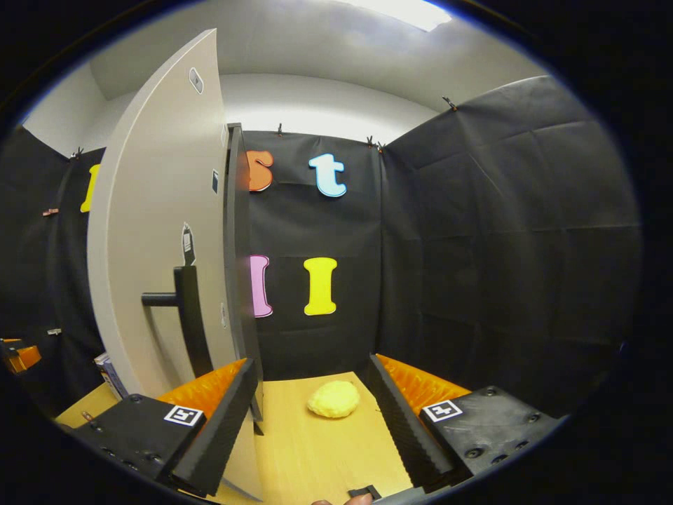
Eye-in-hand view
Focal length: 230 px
Q: In this image, which is closer: point (385, 252) or point (265, 213)?
A: point (385, 252)
B: point (265, 213)
A: B
Q: By how much does the camera's distance to point (367, 282) exceed its distance to point (275, 314)?
A: 97 mm
B: 136 mm
A: B
Q: From the camera, how far is point (301, 116)?
A: 992 mm
B: 509 mm
A: A
Q: Which is closest to the camera between point (462, 126) and point (169, 147)?
A: point (169, 147)
B: point (462, 126)
A: A
